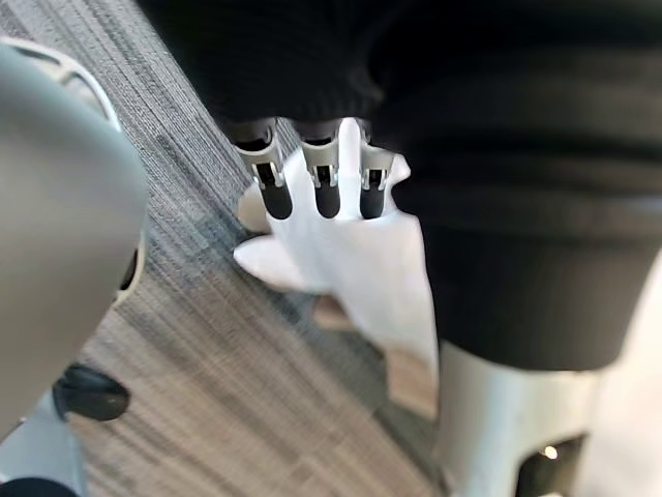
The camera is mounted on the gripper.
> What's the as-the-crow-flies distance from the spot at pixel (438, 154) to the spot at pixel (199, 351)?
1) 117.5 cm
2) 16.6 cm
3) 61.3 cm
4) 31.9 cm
3)
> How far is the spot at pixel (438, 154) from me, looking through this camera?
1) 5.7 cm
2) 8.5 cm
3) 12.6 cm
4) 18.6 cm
1)
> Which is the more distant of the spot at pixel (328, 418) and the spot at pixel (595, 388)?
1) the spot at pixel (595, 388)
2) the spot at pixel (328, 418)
2)
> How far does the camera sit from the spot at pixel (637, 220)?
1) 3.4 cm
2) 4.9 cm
2)
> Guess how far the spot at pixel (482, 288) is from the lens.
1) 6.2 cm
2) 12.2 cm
1)
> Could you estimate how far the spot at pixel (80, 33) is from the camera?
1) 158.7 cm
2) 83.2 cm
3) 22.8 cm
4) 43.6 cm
4)
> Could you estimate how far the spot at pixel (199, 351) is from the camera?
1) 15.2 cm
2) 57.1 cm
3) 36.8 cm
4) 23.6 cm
2)
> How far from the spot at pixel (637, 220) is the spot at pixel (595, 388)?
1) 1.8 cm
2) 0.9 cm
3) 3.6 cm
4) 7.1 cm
3)
